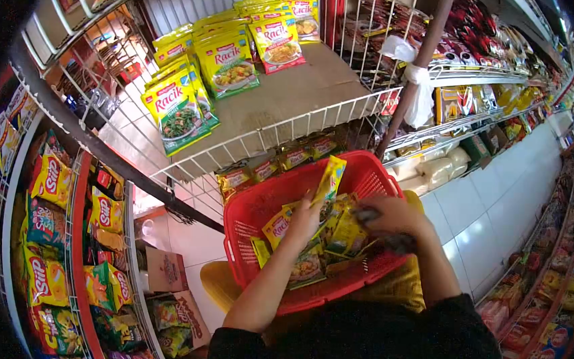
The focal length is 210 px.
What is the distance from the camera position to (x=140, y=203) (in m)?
1.32

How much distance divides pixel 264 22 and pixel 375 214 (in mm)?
494

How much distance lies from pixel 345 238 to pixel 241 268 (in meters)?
0.29

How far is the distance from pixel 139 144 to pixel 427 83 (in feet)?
7.22

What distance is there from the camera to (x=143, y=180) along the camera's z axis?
273mm

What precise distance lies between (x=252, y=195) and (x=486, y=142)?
1.27m

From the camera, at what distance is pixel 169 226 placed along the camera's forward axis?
1165 mm

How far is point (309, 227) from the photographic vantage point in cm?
35.9

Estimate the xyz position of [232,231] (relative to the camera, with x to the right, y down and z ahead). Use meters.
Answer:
(-0.125, 0.116, 0.448)

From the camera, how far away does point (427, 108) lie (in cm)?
30.2

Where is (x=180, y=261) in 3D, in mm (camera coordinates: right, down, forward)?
(-615, 458, 1003)

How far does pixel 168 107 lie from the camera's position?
1.053 feet

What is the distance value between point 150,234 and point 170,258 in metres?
0.22

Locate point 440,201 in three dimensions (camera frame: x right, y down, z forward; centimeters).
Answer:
(90.7, 12.7, 97.7)

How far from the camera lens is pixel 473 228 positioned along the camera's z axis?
0.88 m

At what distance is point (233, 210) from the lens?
0.47m

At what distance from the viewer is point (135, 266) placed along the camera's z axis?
0.64 meters
